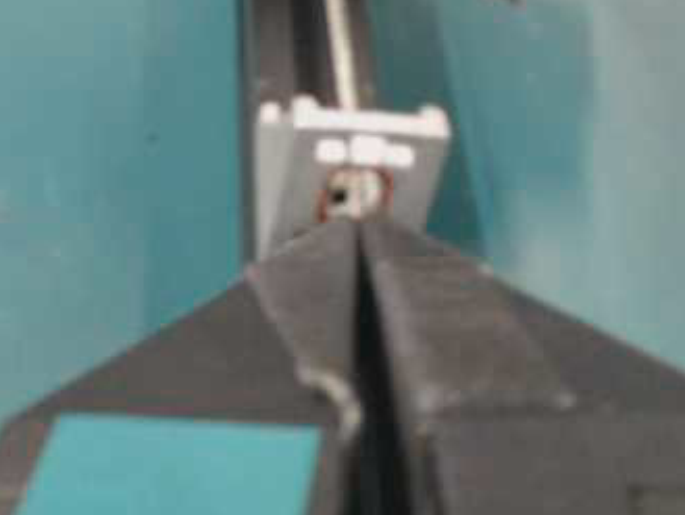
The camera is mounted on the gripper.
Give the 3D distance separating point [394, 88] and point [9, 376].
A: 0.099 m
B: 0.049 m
A

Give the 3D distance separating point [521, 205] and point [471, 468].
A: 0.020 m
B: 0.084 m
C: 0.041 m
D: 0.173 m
D

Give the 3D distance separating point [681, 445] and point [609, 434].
0.004 m

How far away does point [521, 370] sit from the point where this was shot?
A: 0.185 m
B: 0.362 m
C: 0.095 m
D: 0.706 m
C

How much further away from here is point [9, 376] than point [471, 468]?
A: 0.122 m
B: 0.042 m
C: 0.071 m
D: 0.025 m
A

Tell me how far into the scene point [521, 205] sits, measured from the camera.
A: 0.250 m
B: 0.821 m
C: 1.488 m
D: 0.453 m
A

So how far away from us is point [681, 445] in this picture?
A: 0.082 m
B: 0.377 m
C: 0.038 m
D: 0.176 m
A

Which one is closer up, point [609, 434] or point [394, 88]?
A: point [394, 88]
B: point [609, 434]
B

